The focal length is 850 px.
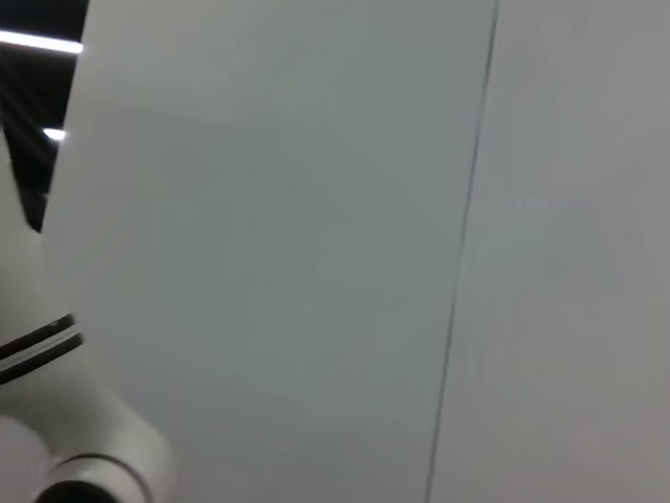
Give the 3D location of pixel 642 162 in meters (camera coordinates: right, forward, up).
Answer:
(0.297, 0.844, 0.086)

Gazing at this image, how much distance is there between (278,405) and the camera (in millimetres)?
787

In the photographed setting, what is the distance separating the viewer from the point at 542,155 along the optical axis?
842mm

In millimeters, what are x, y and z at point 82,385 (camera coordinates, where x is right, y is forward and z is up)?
(-151, 506, -80)

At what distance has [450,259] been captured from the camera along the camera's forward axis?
82.0cm

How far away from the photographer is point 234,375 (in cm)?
79.1

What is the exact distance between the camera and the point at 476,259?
32.32 inches

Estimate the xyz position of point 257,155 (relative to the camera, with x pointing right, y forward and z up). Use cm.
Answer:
(-7.6, 83.1, 9.3)

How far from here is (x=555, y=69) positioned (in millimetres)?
858

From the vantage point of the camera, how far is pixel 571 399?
0.796 m

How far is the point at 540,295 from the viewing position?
2.678 ft

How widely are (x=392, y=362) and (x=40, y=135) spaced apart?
13.848 ft

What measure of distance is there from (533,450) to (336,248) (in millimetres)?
260

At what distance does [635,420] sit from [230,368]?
376 millimetres

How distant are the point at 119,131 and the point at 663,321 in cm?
54.9

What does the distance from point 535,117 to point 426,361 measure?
263mm

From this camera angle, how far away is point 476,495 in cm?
77.4

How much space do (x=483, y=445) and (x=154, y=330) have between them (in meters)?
0.323
